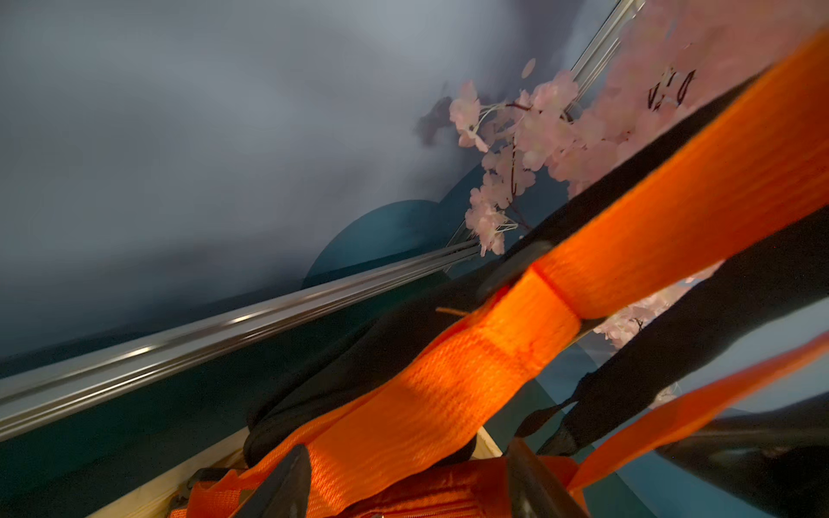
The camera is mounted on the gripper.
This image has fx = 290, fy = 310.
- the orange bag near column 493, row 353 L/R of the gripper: right
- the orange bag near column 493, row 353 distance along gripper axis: 2 centimeters
